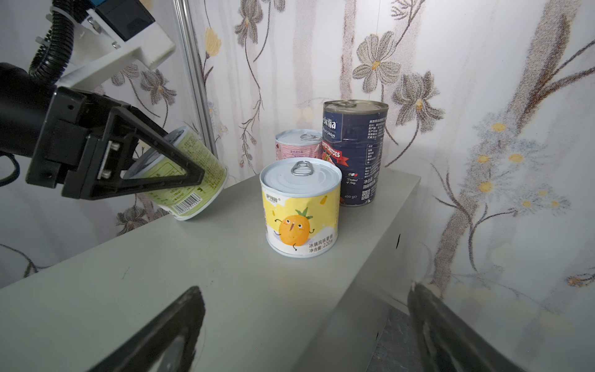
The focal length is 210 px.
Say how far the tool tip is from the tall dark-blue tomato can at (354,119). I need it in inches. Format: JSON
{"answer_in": 6.6}

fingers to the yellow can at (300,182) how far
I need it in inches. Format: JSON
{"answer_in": 4.0}

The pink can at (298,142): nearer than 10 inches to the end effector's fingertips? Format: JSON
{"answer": true}

